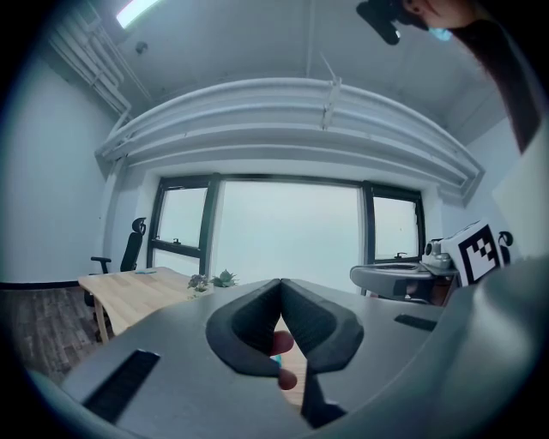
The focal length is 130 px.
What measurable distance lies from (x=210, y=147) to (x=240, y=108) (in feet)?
1.819

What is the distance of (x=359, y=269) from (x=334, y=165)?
1146 millimetres

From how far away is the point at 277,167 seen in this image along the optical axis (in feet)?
4.020

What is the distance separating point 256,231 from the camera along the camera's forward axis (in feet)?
4.383

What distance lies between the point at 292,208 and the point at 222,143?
990 mm

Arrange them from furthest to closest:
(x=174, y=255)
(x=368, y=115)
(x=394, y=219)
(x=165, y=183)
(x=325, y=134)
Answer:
(x=165, y=183)
(x=174, y=255)
(x=394, y=219)
(x=325, y=134)
(x=368, y=115)

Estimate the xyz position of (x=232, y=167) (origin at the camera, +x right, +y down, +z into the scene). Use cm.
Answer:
(-46.0, -52.2, 125.6)

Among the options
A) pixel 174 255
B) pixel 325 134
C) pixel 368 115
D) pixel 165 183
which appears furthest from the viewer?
pixel 165 183

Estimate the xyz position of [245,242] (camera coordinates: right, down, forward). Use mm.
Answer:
(-329, 256, 1322)

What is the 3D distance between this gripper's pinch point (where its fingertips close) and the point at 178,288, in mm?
934

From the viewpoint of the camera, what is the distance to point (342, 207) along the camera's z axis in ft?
4.331

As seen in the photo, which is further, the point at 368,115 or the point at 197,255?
the point at 197,255

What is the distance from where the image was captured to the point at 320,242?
4.161 ft

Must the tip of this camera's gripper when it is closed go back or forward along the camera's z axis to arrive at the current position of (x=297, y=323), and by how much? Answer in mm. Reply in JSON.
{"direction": "back", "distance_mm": 28}

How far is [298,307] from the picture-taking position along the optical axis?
0.081 metres

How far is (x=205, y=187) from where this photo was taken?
140.9 centimetres

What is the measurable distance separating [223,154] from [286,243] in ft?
3.509

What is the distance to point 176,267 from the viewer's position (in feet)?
4.227

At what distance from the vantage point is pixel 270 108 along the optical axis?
2.571 feet

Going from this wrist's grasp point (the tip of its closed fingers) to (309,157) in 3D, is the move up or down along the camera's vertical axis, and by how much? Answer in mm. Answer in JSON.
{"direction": "up", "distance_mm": 587}

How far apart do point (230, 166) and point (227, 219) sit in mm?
562

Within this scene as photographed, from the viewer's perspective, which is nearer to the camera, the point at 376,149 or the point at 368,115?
the point at 368,115

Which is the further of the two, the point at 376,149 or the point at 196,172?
the point at 196,172

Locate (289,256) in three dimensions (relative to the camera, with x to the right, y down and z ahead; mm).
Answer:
(123, 392, 1264)

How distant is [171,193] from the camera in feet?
4.855

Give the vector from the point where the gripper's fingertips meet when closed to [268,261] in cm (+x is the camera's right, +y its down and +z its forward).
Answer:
(-9.2, 38.5, 115.9)

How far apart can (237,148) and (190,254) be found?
4.062 feet
